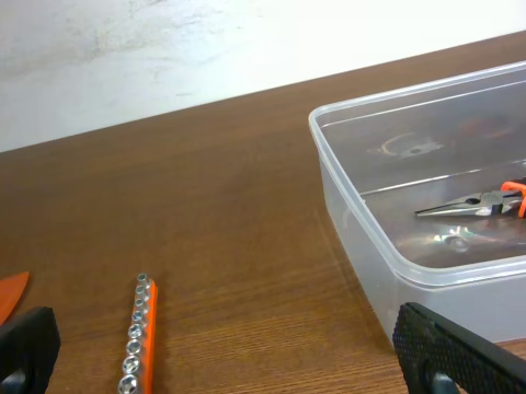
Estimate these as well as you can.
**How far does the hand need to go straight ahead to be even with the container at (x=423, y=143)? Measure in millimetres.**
About 237 mm.

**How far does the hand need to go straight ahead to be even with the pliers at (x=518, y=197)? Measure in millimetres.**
About 193 mm.

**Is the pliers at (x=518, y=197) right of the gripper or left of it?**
Right.

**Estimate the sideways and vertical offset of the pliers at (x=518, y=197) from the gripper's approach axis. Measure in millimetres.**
Right: 240 mm, down: 56 mm.

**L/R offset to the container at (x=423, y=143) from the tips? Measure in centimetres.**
Right: 17 cm.

